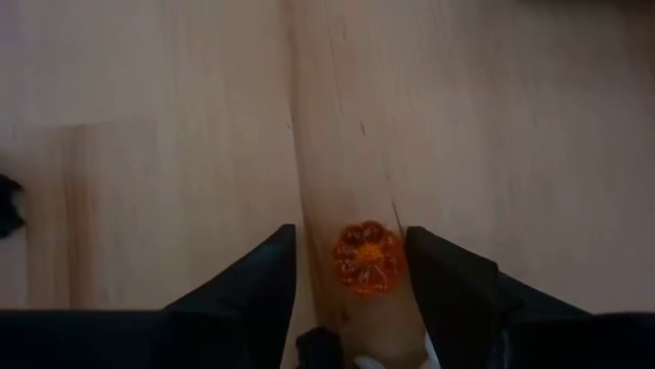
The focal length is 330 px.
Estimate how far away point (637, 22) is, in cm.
10.9
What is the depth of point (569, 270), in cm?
10.3
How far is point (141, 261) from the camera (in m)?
0.099
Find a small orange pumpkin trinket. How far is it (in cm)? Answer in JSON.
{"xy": [367, 257], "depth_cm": 10.1}
